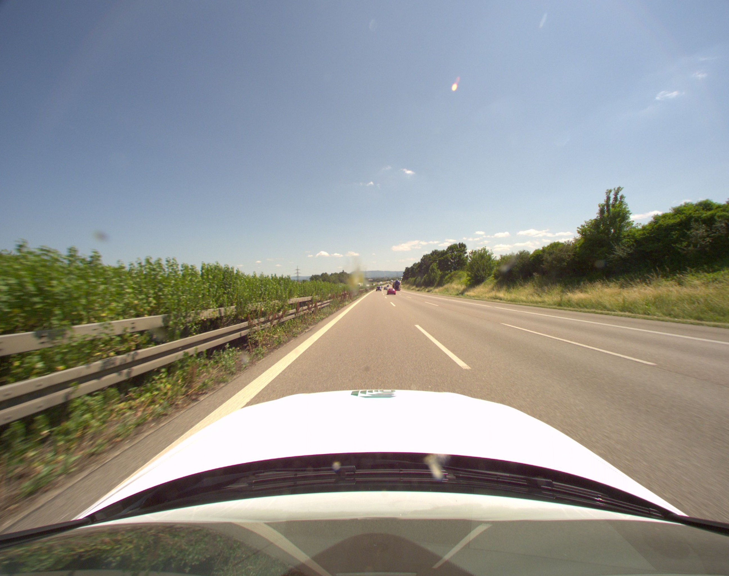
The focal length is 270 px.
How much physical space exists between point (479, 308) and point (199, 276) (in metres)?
18.5

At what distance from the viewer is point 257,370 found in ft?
16.6

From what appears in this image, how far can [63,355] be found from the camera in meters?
2.77

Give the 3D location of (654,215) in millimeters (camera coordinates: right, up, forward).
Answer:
(20553, 5080, 19702)

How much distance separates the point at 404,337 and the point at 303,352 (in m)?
3.26

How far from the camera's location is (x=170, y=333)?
412cm

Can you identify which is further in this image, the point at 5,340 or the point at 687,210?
the point at 687,210

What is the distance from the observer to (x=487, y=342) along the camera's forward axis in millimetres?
7479

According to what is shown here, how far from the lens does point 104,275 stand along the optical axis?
3367mm

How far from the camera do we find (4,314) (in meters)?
2.54

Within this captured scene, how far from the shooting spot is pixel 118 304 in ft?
11.8

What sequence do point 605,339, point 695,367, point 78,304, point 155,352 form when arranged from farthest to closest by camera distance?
point 605,339 → point 695,367 → point 155,352 → point 78,304

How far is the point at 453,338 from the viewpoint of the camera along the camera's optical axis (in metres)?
8.09

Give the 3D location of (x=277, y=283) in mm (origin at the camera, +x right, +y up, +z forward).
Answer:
(-2851, 74, 8432)

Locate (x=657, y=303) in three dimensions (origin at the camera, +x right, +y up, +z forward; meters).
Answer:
(15.91, -0.92, 15.10)

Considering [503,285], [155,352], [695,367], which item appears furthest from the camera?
[503,285]

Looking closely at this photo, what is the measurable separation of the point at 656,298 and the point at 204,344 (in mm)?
21928

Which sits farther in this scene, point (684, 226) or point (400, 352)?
point (684, 226)

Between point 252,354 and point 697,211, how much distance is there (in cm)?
2612

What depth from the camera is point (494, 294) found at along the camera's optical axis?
34.5m

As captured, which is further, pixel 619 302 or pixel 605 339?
pixel 619 302

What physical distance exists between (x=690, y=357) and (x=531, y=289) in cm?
2606

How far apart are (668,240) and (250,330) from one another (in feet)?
84.6
